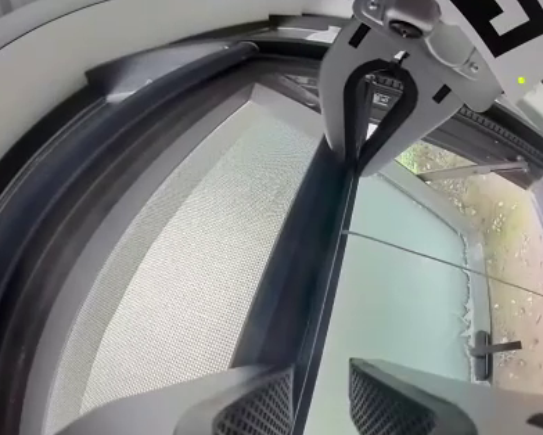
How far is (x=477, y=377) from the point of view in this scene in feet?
0.766

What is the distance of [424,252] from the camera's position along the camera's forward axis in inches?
15.96

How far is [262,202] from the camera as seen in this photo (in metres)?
0.359

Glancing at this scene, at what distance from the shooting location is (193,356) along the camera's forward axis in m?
0.218

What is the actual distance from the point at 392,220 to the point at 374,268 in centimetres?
14.8

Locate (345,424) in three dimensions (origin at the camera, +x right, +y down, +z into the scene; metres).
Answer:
(0.089, 0.288, 0.191)

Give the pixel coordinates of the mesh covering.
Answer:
[157, 281]

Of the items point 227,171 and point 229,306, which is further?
point 227,171

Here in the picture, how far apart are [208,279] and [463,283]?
2.006 ft

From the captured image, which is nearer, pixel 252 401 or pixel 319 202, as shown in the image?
pixel 252 401

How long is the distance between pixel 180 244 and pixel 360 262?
29.3 cm

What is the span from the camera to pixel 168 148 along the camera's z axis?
0.987ft

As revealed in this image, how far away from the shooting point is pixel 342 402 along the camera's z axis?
0.210 metres

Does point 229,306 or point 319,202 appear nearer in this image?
point 319,202

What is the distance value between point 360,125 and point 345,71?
0.045 m

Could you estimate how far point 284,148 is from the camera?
1.464ft

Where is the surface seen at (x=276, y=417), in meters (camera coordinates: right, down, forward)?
(-0.003, 0.097, 0.075)

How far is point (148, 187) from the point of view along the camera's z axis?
29.7 cm
